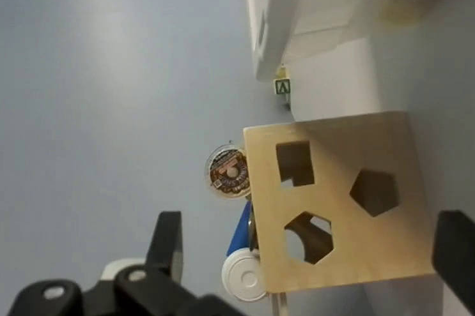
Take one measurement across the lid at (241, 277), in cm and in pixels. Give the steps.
Actual size ≈ 4.5 cm
Edge pixels: (236, 250), (247, 301)
Size in the image = sqrt((247 - 236)^2 + (301 - 250)^2) = 52 px
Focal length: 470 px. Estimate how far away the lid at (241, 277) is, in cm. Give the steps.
Distance from the camera = focal length * actual size / size in the image = 470 * 4.5 / 52 = 40.7 cm
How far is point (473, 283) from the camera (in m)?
0.135
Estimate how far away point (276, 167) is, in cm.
39.3
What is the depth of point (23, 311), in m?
0.101
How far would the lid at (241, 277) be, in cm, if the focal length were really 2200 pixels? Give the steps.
Distance from the camera = focal length * actual size / size in the image = 2200 * 4.5 / 52 = 190.4 cm
